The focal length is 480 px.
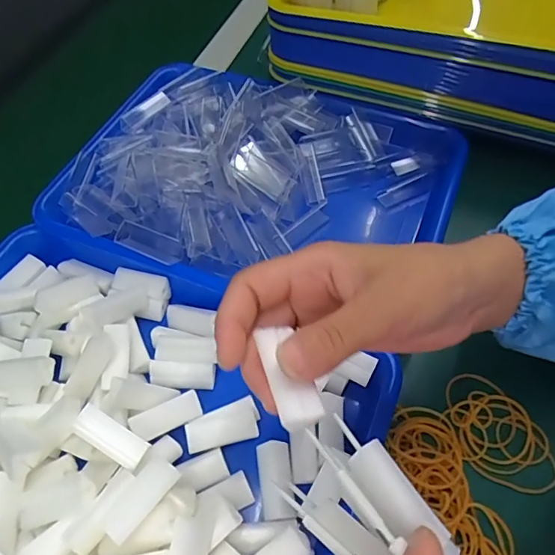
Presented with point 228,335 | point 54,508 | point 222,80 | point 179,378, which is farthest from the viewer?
point 222,80

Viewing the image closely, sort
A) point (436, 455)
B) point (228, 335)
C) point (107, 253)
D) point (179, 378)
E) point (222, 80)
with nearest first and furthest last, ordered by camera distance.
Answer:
point (228, 335)
point (436, 455)
point (179, 378)
point (107, 253)
point (222, 80)

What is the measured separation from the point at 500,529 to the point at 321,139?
33.6cm

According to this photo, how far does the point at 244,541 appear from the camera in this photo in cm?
27.6

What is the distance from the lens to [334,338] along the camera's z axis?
20.2cm

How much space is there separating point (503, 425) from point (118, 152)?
0.392 meters

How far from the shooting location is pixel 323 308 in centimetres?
24.1

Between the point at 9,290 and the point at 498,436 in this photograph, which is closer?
the point at 498,436

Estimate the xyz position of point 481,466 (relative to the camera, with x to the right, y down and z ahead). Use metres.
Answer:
(0.134, 0.124, 0.316)

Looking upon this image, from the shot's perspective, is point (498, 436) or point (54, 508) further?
point (498, 436)

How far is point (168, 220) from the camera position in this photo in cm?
40.9

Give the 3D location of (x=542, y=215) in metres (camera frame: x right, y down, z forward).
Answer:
(0.146, -0.034, 0.265)

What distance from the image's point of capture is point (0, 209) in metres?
1.854

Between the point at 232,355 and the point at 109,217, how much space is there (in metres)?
0.243

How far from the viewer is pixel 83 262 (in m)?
0.401

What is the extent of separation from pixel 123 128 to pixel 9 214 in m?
1.628

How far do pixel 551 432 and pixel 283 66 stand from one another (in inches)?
15.78

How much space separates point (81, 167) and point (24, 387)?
207mm

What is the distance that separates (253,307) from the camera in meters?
0.225

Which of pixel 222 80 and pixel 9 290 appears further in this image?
pixel 222 80

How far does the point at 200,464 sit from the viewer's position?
0.306 m

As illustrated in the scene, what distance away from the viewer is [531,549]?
0.312 meters

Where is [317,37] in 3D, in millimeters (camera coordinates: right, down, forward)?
(37, -220, 441)
